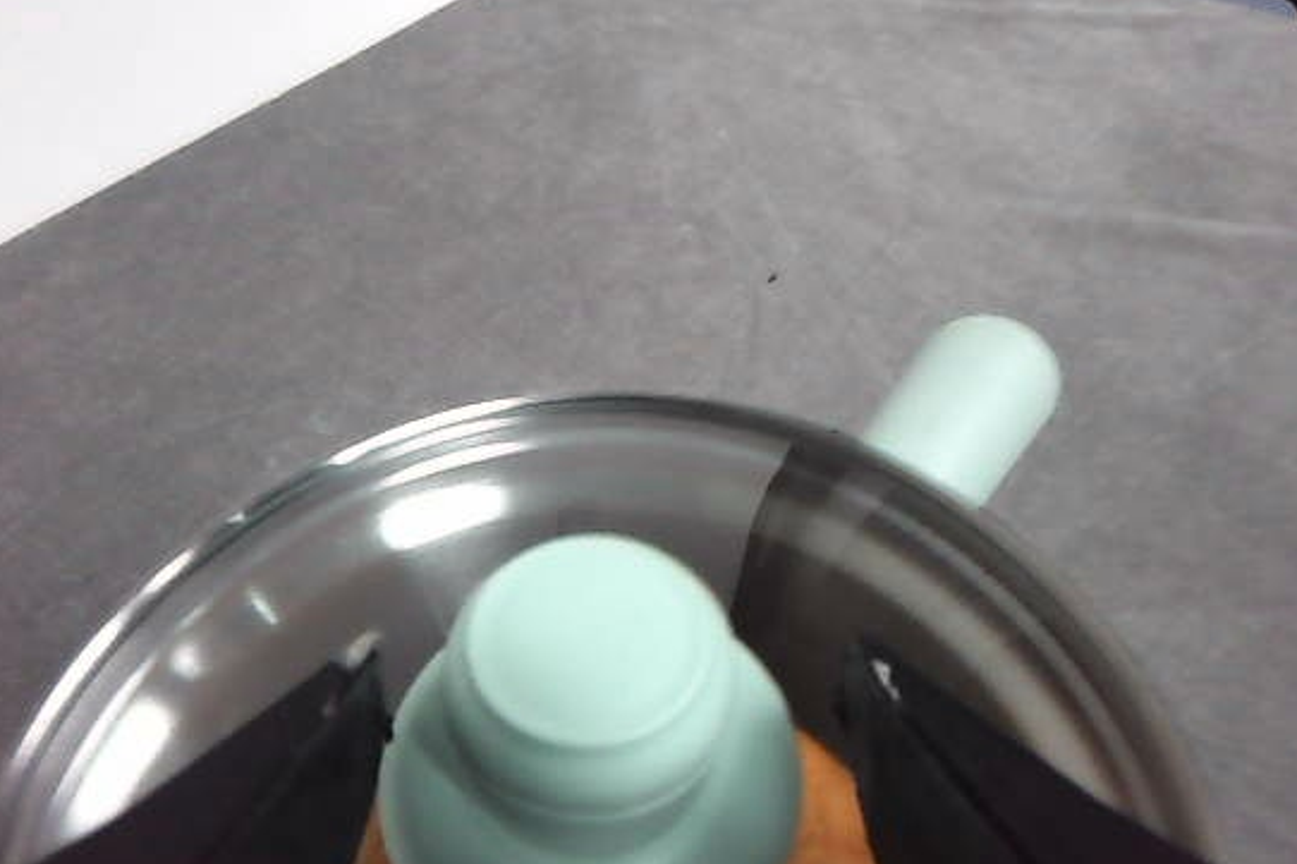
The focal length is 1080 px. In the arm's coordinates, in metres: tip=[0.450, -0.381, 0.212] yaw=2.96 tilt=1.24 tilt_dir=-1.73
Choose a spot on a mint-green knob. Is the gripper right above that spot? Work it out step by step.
Mint-green knob: at (592, 750)
Spot straight below the gripper: (622, 676)
Offset right in the picture ≈ -0.003 m
Offset up in the picture ≈ -0.015 m
Picture right, in the arm's axes = (cos(yaw), sin(yaw)) = (cos(2.96), sin(2.96)) = (-0.984, 0.181)
Picture up, in the arm's axes = (-sin(yaw), cos(yaw)) = (-0.181, -0.984)
Move = offset right × picture right + offset up × picture up = -0.003 × (-0.984, 0.181) + (-0.015) × (-0.181, -0.984) = (0.006, 0.014) m
New position = tip + move = (0.450, -0.381) + (0.006, 0.014) = (0.456, -0.367) m
Length of the move = √(0.006² + 0.014²) = 0.015 m
Lined up (within 0.02 m)? 0.015 < 0.02, so yes
